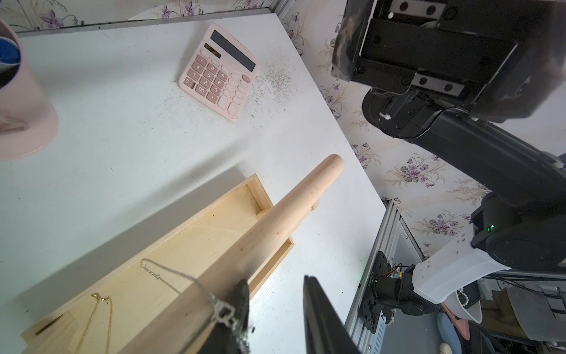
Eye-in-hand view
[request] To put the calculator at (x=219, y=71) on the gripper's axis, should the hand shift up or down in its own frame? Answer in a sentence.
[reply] For pointing at the calculator at (x=219, y=71), the required vertical shift in the tool frame is up.
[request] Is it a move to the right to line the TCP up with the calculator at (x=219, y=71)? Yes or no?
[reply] No.
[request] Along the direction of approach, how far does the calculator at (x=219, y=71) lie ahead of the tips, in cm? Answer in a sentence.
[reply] Counting only the direction the gripper points, the calculator at (x=219, y=71) is ahead of the jaw tips by 36.9 cm.
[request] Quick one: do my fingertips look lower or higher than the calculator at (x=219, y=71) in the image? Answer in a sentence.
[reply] The fingertips are lower in the image.
